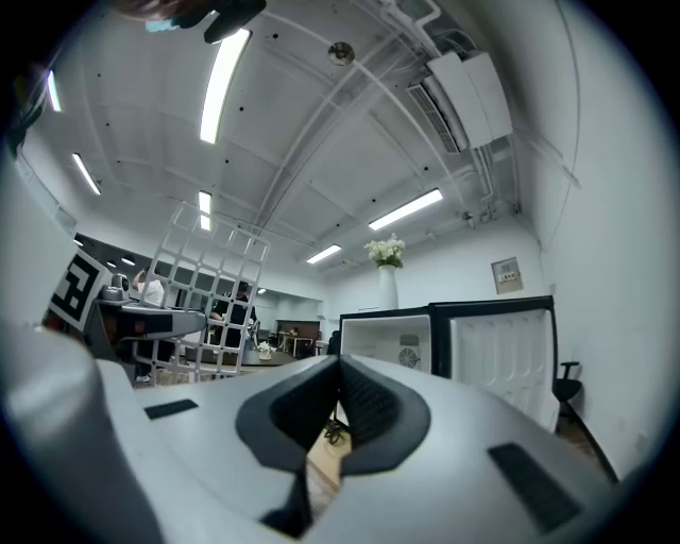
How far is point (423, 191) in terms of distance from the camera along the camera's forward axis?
230.0 centimetres

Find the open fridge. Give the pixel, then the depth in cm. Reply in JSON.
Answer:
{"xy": [387, 343], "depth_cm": 68.0}

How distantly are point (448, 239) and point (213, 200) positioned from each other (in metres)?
5.227

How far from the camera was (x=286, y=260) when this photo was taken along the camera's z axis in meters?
4.953

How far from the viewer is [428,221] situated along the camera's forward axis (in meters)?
2.916

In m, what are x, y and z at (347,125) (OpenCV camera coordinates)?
(0.083, -1.820, 1.569)

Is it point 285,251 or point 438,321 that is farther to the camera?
point 285,251

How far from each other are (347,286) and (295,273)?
5.666ft

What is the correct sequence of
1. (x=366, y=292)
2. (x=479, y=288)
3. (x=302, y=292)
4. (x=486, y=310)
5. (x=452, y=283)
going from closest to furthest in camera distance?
(x=486, y=310) → (x=479, y=288) → (x=452, y=283) → (x=366, y=292) → (x=302, y=292)

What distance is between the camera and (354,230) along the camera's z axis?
3445 mm

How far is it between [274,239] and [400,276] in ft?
11.200

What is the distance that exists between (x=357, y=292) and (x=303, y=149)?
11.878 ft

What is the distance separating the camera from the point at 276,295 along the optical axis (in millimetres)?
5412

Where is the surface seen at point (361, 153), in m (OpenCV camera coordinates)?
(0.299, -1.737, 2.007)

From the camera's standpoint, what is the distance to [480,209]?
218.1 centimetres

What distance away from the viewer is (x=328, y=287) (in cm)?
555.4

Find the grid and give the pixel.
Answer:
(208, 284)

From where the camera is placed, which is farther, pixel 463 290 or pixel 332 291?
pixel 332 291

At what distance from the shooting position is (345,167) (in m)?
2.245
